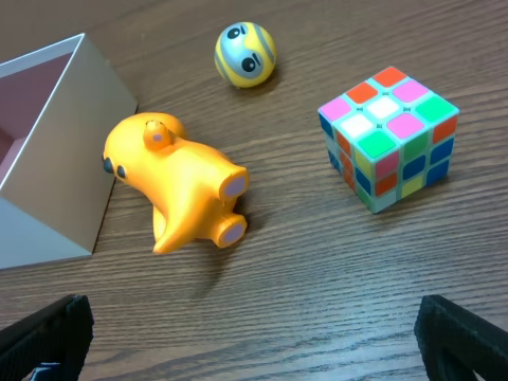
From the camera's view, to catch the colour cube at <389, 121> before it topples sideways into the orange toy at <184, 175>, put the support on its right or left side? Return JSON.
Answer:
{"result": "left"}
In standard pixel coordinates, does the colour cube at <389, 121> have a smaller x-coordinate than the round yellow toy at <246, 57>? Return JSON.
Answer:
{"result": "no"}
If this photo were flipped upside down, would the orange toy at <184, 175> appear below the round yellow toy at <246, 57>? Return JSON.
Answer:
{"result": "no"}
